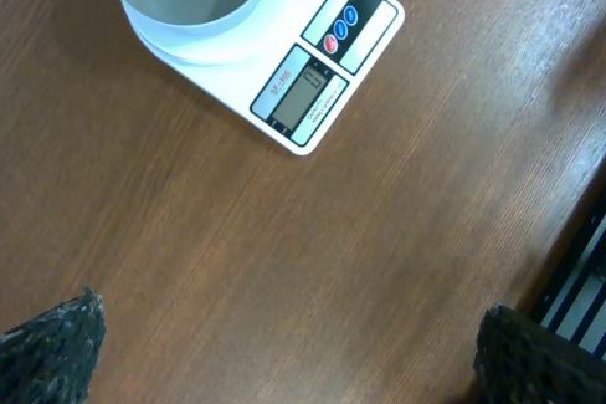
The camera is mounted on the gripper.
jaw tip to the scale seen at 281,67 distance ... 0.266 meters.
